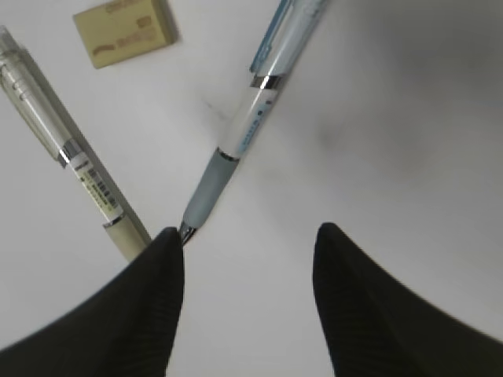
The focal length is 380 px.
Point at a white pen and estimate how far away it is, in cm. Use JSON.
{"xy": [295, 19], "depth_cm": 14.2}
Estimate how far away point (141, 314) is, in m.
0.079
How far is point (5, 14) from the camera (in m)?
0.154
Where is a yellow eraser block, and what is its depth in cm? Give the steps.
Pixel: (119, 31)
Edge pixels: (83, 42), (165, 14)
Apparent size = √((165 - 83)² + (42 - 14)²) = 87 px
Physical size ≈ 3.2 cm
Distance from the camera = focal length × physical size / apparent size = 380 × 3.2 / 87 = 14.0 cm
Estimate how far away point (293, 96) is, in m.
0.159
